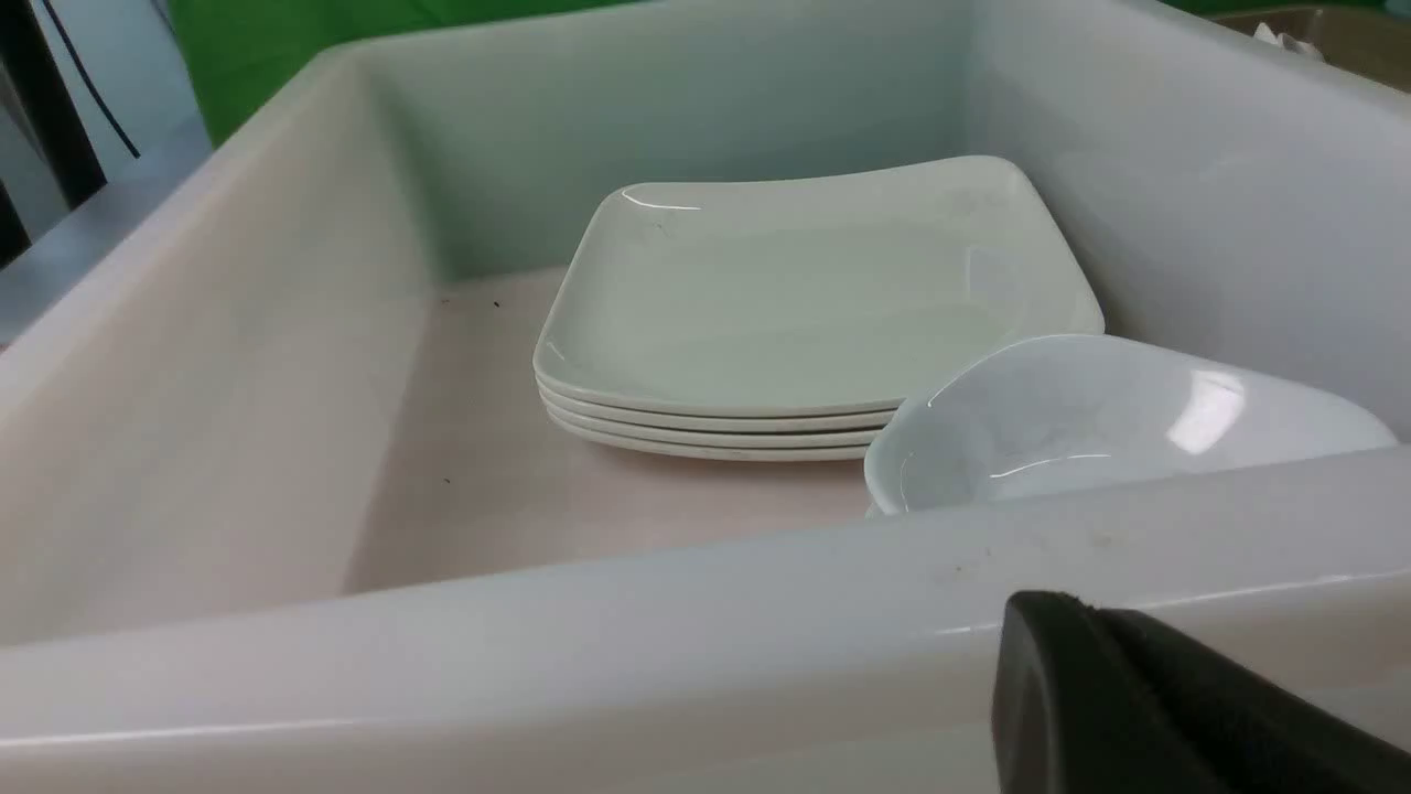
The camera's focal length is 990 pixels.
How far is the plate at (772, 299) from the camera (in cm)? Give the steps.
Physical span ≈ 24.2 cm
Edge pixels: (549, 315), (1079, 270)
Span in the image = √((1079 − 549)² + (315 − 270)²) = 532 px
Distance = focal length × physical span / span in the image = 990 × 24.2 / 532 = 45.0 cm
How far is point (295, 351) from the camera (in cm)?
39.6
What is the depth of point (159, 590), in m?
0.281
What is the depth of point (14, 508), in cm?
23.0
